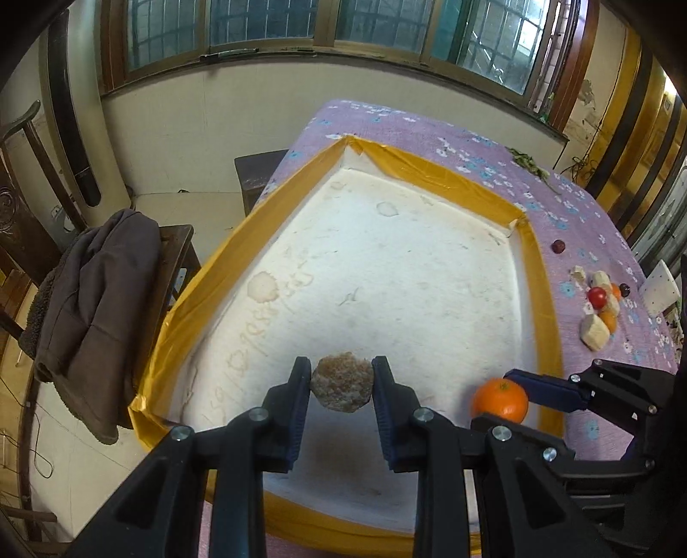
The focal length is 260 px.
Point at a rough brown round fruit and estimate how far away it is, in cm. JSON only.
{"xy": [342, 387], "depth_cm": 10.9}
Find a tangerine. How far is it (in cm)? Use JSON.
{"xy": [500, 399], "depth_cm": 11.4}
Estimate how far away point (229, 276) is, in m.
0.151
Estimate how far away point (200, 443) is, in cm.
6.7
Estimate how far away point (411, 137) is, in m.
0.388
